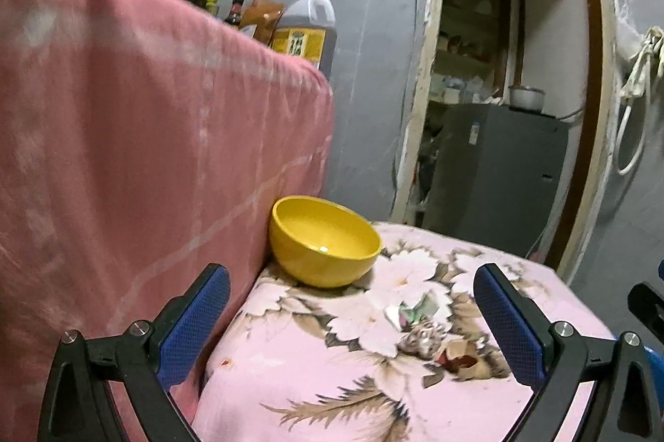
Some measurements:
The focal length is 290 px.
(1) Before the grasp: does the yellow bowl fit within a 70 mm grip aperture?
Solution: no
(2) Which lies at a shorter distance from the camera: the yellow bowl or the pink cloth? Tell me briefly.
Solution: The pink cloth is closer to the camera.
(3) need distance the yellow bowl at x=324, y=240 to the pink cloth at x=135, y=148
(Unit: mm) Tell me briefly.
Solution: approx 323 mm
